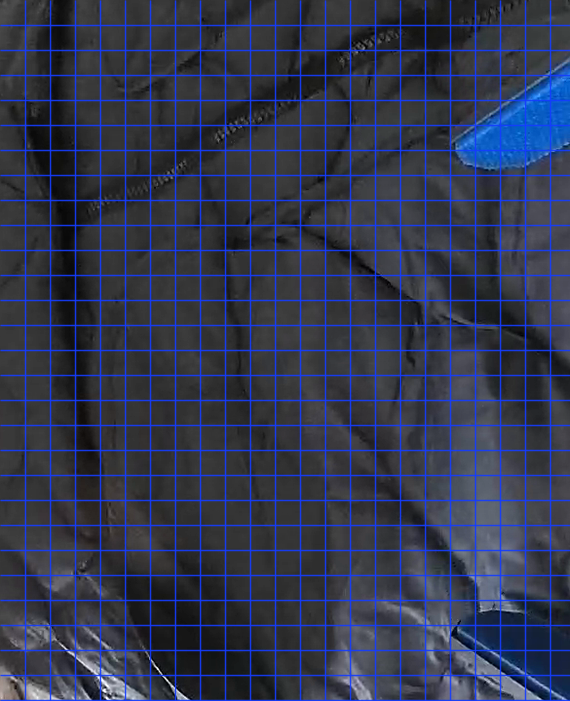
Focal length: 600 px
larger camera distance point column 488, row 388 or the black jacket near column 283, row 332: the black jacket near column 283, row 332
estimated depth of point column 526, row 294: 6.4 inches
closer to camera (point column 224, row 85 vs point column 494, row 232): point column 494, row 232
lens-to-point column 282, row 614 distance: 9.1 inches
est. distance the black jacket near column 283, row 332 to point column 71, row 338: 5.7 inches
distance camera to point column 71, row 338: 12.5 inches
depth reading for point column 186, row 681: 9.1 inches
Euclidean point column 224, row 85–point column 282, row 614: 9.5 inches
